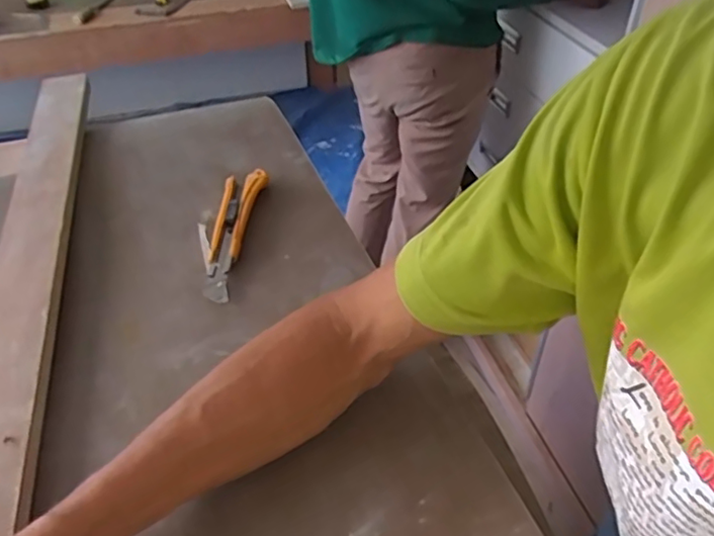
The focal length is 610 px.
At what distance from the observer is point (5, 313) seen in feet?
1.66

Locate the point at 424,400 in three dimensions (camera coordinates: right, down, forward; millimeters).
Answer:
(49, 96, 442)

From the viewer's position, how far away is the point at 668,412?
246 mm

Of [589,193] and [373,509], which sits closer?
[589,193]

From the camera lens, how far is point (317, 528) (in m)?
0.38

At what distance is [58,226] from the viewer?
1.945 ft

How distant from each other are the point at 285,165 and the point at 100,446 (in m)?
0.35

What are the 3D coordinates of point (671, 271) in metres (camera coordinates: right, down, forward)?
(0.120, 0.001, 0.234)

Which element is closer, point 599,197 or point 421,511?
point 599,197

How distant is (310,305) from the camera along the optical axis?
1.335ft

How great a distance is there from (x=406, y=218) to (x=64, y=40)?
57.07 inches

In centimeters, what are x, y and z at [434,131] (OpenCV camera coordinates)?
(15.9, -28.0, 126.0)

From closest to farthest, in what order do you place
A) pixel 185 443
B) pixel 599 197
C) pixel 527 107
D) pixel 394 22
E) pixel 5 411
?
pixel 599 197
pixel 185 443
pixel 5 411
pixel 394 22
pixel 527 107

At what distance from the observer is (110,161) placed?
2.202 feet

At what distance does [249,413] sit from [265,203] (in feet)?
0.97

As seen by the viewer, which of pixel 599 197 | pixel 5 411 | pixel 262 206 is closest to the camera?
pixel 599 197

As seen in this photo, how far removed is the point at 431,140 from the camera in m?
1.28

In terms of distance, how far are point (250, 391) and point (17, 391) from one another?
0.20 metres

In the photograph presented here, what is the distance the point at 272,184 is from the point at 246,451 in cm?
33.4

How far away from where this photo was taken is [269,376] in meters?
0.38

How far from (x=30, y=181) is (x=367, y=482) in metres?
0.49

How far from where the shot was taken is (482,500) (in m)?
0.40

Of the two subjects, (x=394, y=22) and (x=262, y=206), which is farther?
(x=394, y=22)
